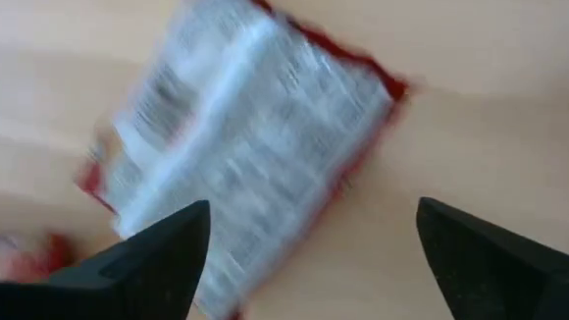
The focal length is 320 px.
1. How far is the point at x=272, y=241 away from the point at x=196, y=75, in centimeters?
It's about 7.7 centimetres.
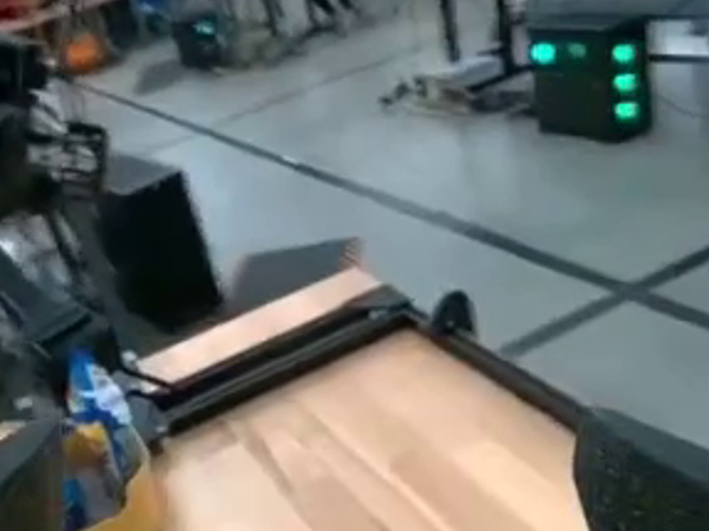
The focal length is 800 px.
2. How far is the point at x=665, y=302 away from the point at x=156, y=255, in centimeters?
It's about 154.9 centimetres.
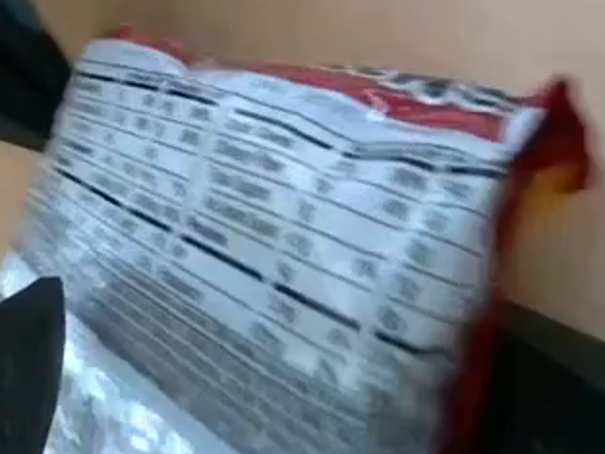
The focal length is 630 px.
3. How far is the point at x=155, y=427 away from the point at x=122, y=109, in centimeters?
It's about 5.9 centimetres.
